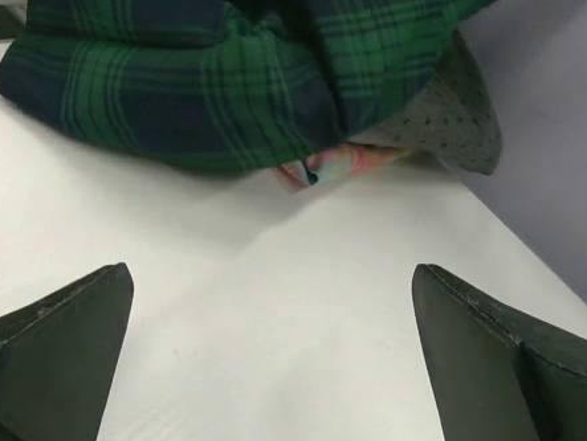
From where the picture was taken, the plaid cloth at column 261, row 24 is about 251 millimetres away.
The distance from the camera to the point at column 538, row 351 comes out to 83 millimetres.
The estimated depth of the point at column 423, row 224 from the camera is 401 millimetres.
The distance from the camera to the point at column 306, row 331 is 272 millimetres.
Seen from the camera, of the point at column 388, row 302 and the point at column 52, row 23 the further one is the point at column 388, row 302.
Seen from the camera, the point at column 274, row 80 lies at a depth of 244 millimetres.
